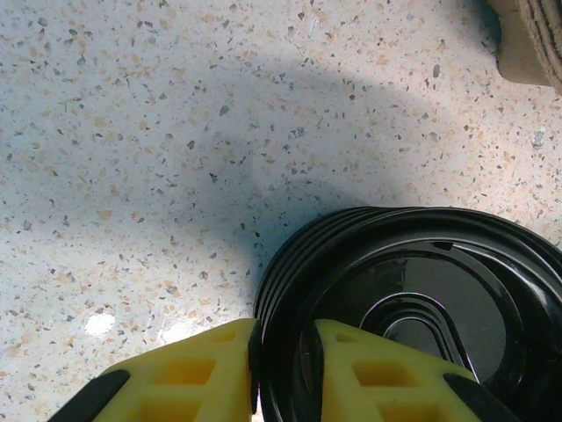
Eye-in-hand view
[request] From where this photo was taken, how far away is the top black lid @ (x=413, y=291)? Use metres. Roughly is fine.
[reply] 0.11 m
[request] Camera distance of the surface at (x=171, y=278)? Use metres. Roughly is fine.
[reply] 0.14 m
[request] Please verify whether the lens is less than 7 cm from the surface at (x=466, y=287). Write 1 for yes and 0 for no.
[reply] 0
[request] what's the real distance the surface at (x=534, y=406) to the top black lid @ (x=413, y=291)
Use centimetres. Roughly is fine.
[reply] 4 cm
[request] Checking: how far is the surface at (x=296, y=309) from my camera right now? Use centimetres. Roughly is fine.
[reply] 9 cm
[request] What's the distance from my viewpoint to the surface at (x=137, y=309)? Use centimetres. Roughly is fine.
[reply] 14 cm
